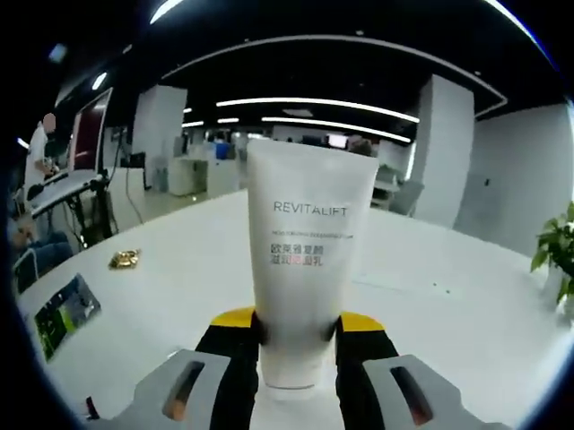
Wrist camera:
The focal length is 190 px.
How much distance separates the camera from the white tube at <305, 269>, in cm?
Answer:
around 7.0 cm
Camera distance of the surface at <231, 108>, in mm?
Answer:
around 4111 mm
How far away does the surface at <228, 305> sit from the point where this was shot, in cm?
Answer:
around 21.2 cm
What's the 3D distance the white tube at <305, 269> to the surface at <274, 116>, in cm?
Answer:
around 500.5 cm
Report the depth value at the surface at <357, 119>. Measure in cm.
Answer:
around 390.2 cm
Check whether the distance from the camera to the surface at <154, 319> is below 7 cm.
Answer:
no
